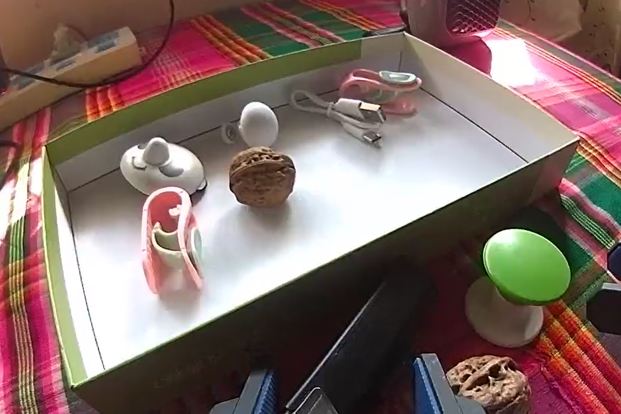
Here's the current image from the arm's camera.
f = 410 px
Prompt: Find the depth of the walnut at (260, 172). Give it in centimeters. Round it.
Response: 17cm from the camera.

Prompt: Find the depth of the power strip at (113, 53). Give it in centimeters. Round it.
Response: 28cm from the camera.

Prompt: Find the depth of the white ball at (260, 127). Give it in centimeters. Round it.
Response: 20cm from the camera.

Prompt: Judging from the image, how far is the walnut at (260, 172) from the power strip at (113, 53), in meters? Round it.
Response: roughly 0.25m

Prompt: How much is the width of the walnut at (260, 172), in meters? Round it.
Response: My estimate is 0.03m.

